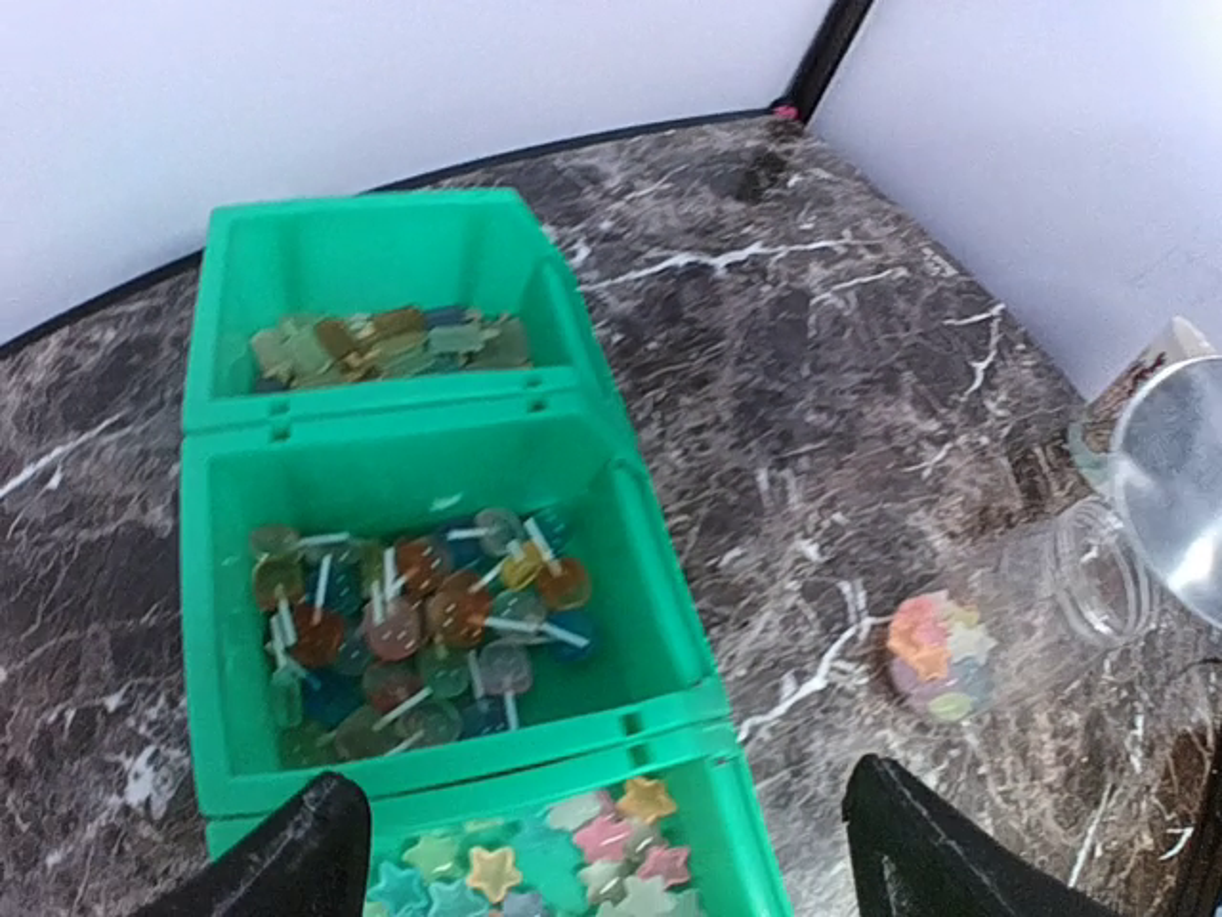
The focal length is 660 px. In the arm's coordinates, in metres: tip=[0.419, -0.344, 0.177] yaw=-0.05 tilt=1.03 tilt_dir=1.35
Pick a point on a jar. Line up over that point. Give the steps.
Jar: pixel (1024, 610)
Going straight down, the gripper lands at: (498, 830)
Offset right in the image ≈ 0.188 m
Offset up in the image ≈ 0.062 m
Image right, in the arm's axes = (cos(yaw), sin(yaw)) = (cos(-0.05), sin(-0.05)) = (0.999, -0.050)
Image up, in the arm's axes = (-sin(yaw), cos(yaw)) = (0.050, 0.999)
Move = offset right × image right + offset up × image up = 0.188 × (0.999, -0.050) + 0.062 × (0.050, 0.999) = (0.191, 0.053) m
Goal = tip + move = (0.419, -0.344) + (0.191, 0.053) = (0.610, -0.291) m
Length of the move = √(0.191² + 0.053²) = 0.198 m
Already lined up (within 0.02 m)? 0.198 ≥ 0.02, so no
